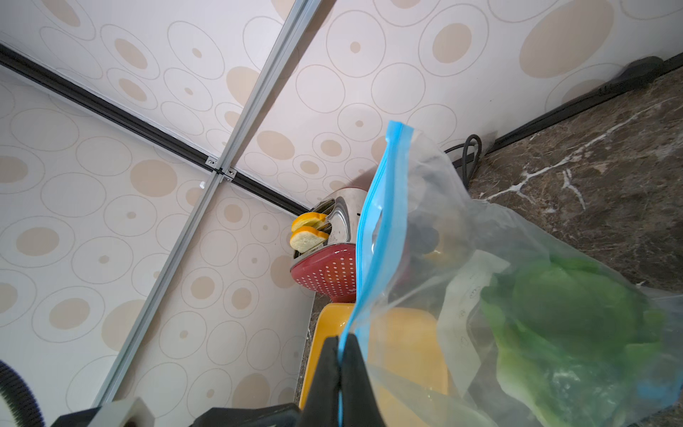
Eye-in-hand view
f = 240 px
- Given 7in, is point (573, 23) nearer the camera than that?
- No
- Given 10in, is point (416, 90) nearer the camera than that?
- No
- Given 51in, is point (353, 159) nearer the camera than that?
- Yes
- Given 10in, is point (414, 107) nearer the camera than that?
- No
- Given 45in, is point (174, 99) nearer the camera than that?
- Yes
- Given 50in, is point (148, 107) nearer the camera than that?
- Yes
